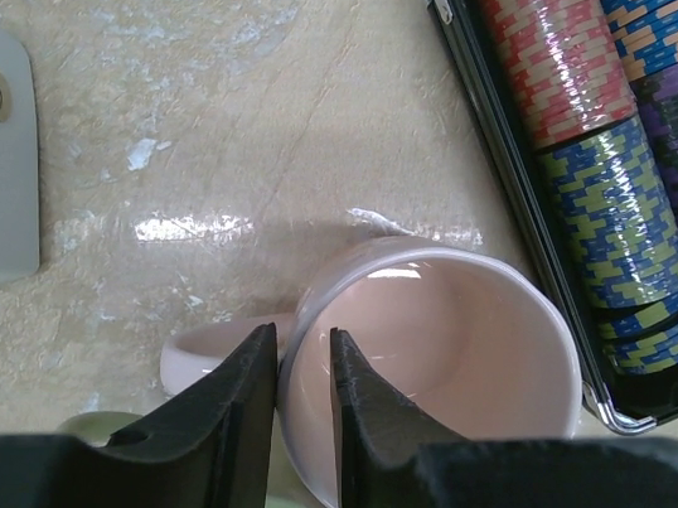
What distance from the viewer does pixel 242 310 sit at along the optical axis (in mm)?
224

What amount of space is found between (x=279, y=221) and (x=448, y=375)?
0.326ft

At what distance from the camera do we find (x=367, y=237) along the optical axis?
22.4cm

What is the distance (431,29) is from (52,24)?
0.542ft

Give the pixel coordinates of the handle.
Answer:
(208, 349)

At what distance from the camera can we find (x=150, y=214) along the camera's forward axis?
21.8 cm

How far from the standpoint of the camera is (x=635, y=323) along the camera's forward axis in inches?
7.42

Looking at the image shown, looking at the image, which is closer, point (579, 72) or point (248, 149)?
point (579, 72)

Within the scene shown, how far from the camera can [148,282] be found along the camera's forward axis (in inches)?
8.69

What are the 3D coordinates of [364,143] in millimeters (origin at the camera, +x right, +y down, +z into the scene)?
(11, -49, 219)

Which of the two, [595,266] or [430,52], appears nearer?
[595,266]

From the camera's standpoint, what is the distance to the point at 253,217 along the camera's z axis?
0.22 m

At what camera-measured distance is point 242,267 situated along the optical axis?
0.22 meters

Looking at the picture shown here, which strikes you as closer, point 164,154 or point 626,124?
point 626,124

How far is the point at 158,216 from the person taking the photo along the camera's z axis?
0.715ft

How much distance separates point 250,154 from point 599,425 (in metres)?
0.21

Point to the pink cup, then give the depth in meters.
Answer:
(448, 339), 0.214 meters

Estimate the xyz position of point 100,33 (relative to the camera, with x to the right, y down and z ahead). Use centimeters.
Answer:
(-10.4, -9.6, 20.9)

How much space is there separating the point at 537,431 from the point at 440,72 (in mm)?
151
